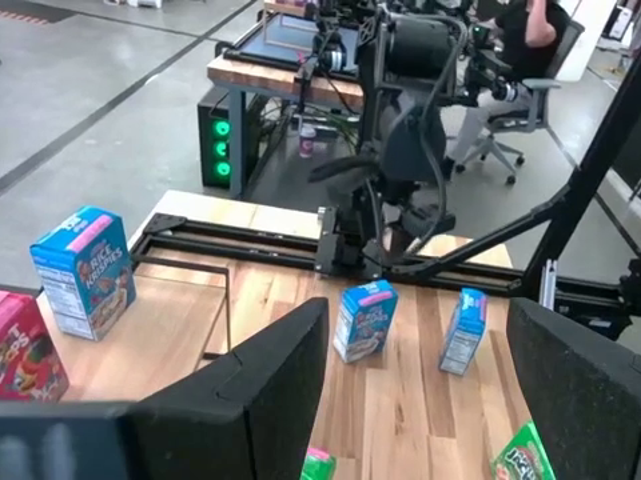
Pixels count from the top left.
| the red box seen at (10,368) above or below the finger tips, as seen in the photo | Below. |
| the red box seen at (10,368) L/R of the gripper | Left. |
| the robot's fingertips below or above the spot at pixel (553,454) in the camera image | Above. |
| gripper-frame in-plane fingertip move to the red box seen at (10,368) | 0.303 metres left, 0.150 metres down. |
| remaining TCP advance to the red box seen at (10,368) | 0.183 metres. |
